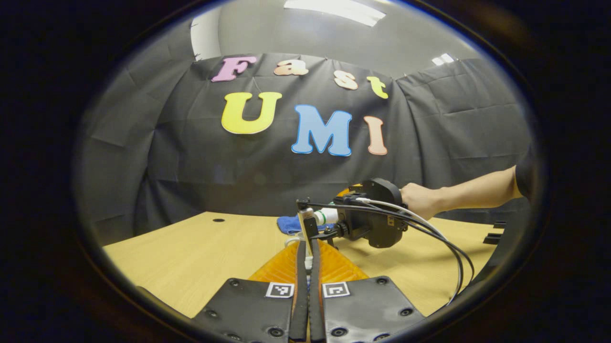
Query: Work out how far the point at <258, 153> is from the camera's viewpoint.
a) 79 centimeters
b) 42 centimeters
Result: a)
Query: Distance between the point at <258, 153> and the point at <264, 183> please
a) 11 centimeters
b) 19 centimeters
c) 7 centimeters
Result: b)
Query: Tell me how far into the scene the point at <241, 190> sits, measured from the camera.
a) 78 centimeters
b) 45 centimeters
c) 26 centimeters
d) 15 centimeters
Result: a)
Query: Estimate the distance that separates the point at <331, 85> and the point at <324, 168>.
a) 66 centimeters
b) 118 centimeters
c) 208 centimeters
Result: a)
